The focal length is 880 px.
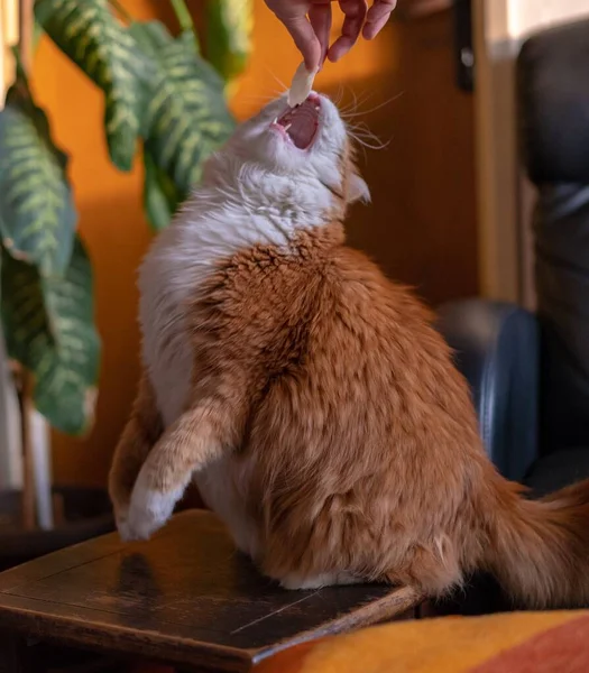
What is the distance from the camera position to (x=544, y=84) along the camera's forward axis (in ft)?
4.55

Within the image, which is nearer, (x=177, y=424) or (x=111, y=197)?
(x=177, y=424)

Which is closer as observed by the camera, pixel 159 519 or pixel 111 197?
pixel 159 519

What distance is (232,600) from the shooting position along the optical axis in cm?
83

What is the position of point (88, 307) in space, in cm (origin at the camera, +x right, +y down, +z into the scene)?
(-34, -5, 147)

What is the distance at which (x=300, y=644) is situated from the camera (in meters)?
0.72

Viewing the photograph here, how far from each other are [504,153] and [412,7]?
0.38 metres

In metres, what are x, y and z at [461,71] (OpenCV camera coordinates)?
(0.33, -0.52, 1.73)

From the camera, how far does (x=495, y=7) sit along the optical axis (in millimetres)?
1622

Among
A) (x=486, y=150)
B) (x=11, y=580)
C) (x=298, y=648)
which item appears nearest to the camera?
(x=298, y=648)

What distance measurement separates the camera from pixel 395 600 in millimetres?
818

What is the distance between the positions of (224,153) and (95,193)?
1.23 metres

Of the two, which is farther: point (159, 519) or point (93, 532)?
point (93, 532)

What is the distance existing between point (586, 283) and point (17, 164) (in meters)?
0.91

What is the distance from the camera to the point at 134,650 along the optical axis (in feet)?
2.48

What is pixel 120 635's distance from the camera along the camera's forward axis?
29.8 inches

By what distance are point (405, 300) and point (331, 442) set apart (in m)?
0.20

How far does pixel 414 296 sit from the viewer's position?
3.20 feet

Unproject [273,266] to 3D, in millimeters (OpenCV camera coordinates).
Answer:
(-21, -70, 874)

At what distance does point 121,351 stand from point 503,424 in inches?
44.8

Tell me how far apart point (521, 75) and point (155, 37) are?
61 centimetres

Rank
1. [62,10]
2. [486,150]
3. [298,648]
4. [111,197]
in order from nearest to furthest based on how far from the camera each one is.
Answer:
[298,648] < [62,10] < [486,150] < [111,197]

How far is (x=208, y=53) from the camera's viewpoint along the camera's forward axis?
5.81ft
